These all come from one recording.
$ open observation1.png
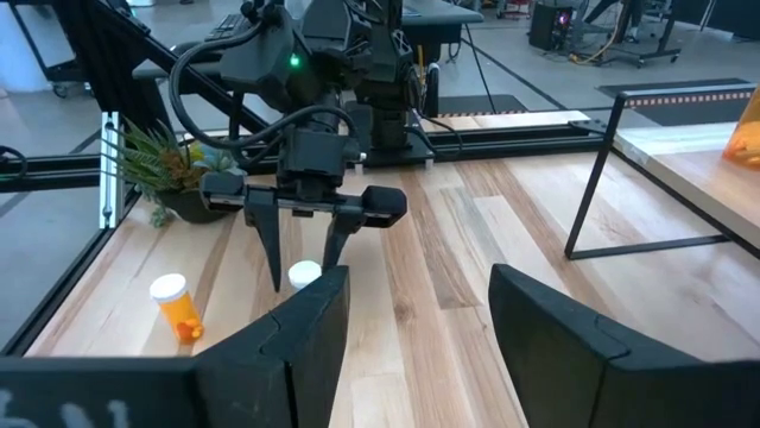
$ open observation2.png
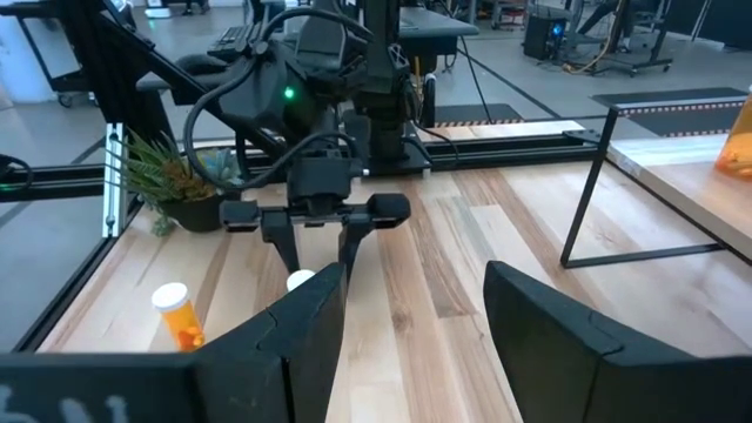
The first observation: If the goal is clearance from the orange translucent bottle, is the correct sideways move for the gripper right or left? left
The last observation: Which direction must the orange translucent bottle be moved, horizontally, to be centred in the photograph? left
